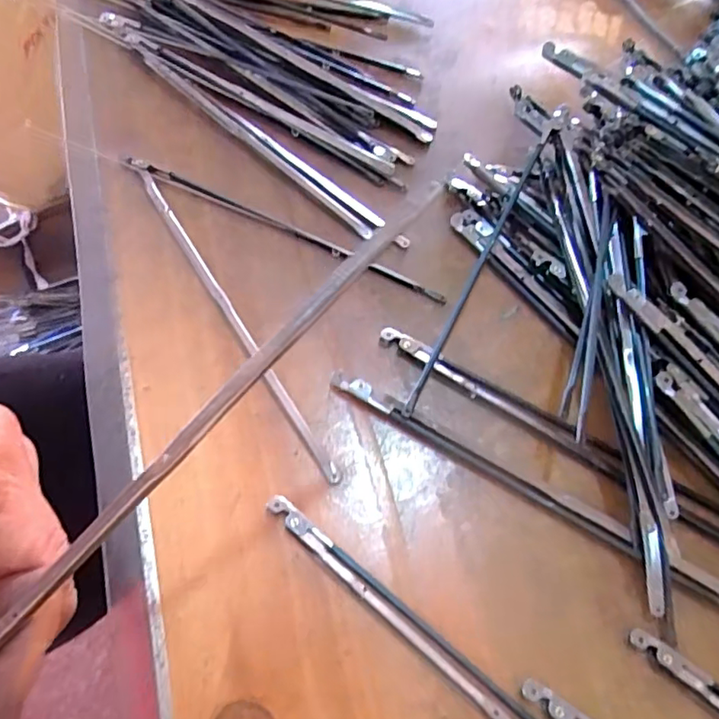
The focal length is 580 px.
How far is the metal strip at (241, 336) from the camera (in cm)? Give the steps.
Edges: (137, 168), (337, 482)
Actual size: about 15.9 cm
Size in the image = sqrt((337 - 137)^2 + (482 - 168)^2) = 372 px
Distance = focal length * actual size / size in the image = 580 * 15.9 / 372 = 24.8 cm
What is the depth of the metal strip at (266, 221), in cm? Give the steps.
Edges: (125, 159), (445, 298)
Actual size: about 16.2 cm
Size in the image = sqrt((445 - 125)^2 + (298 - 159)^2) = 349 px
Distance = focal length * actual size / size in the image = 580 * 16.2 / 349 = 26.9 cm
